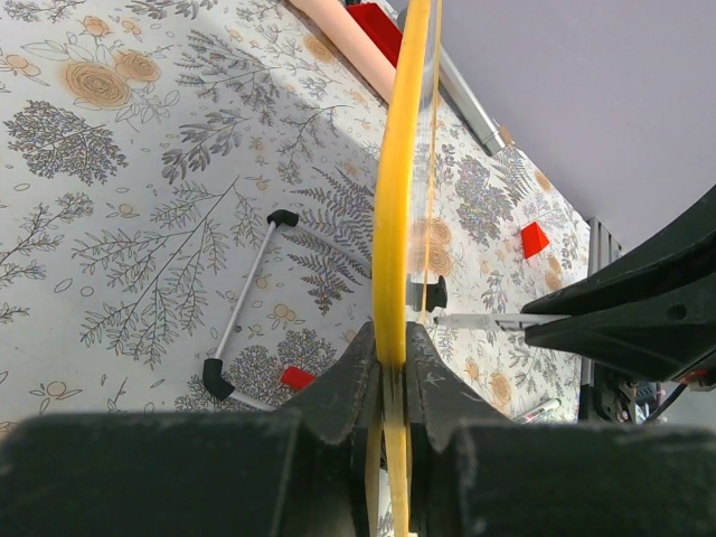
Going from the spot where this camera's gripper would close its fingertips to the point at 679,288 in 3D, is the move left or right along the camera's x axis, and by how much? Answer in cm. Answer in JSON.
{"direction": "right", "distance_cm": 13.5}

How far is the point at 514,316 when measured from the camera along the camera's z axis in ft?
0.85

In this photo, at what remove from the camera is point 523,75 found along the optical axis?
0.72 meters

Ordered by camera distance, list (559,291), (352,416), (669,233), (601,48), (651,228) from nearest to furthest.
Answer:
(352,416) → (669,233) → (559,291) → (601,48) → (651,228)

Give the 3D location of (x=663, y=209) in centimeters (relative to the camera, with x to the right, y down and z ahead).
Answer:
(51.6, -9.9, 76.6)

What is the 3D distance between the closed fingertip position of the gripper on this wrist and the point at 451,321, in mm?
122

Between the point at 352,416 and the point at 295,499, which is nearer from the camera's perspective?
the point at 295,499

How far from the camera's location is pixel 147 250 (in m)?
0.31

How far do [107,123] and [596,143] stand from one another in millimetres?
692

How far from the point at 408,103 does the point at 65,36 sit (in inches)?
13.68

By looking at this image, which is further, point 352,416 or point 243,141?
point 243,141

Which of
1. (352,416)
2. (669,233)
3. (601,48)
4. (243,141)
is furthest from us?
(601,48)

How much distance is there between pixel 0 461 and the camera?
0.03m

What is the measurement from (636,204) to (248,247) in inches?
27.61

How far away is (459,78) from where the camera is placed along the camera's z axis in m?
0.66

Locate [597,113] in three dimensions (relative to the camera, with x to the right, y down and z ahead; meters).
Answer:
(0.371, -0.240, 0.714)

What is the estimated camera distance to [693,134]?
681mm

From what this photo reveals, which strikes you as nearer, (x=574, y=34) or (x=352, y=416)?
(x=352, y=416)

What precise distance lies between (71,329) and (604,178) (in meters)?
0.78

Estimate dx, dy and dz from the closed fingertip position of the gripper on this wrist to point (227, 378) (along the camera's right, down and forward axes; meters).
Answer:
(-0.089, 0.047, 0.150)

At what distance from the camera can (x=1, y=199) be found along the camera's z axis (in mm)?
274

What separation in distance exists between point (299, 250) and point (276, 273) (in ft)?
0.10

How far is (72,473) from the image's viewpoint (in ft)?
0.11

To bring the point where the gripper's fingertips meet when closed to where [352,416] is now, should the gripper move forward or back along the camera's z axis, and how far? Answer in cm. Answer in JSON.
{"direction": "back", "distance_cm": 7.2}

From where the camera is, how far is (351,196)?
44.9 centimetres

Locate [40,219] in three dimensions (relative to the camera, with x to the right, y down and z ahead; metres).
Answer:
(-0.175, -0.027, 0.281)

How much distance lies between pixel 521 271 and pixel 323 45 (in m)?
0.35
